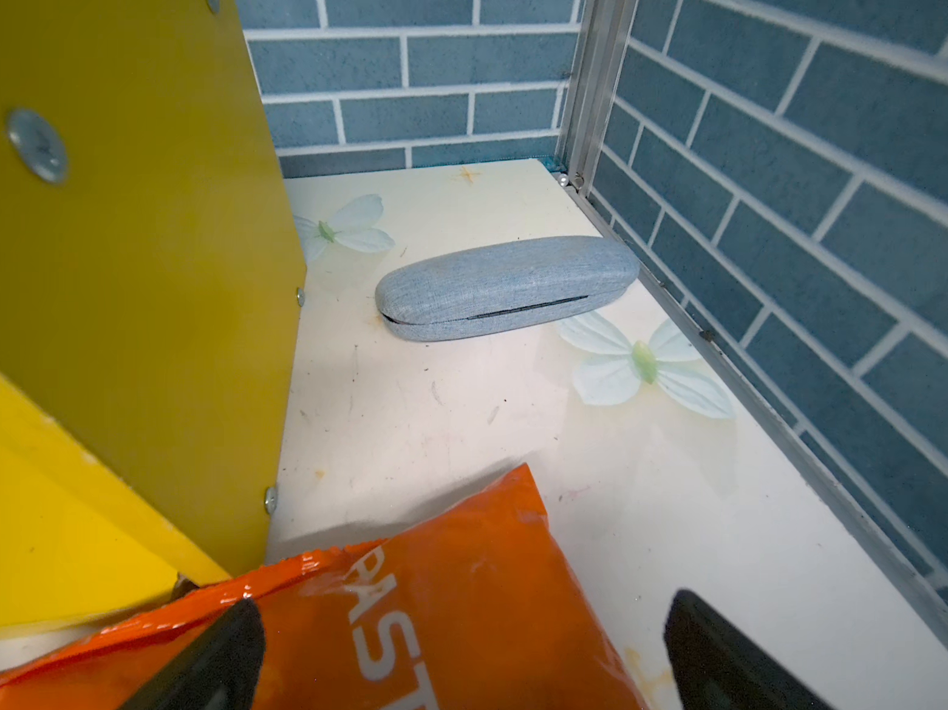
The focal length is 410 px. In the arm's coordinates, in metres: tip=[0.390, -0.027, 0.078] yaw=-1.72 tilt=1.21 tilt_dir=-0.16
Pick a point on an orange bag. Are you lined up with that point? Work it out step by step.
Orange bag: at (437, 625)
Going straight down, the gripper lands at: (449, 637)
Error right in the image ~ -0.003 m
Error up in the image ~ 0.003 m
Image right, in the arm's axes = (cos(yaw), sin(yaw)) = (cos(-1.72), sin(-1.72)) = (-0.149, -0.989)
Image up, in the arm's axes = (-sin(yaw), cos(yaw)) = (0.989, -0.149)
Move = error right * image right + error up * image up = -0.003 * (-0.149, -0.989) + 0.003 * (0.989, -0.149) = (0.003, 0.003) m
Target = tip + move = (0.390, -0.027) + (0.003, 0.003) = (0.393, -0.024) m
Distance to move = sqrt(0.003**2 + 0.003**2) = 0.004 m
Lined up (within 0.02 m)? 0.004 < 0.02, so yes
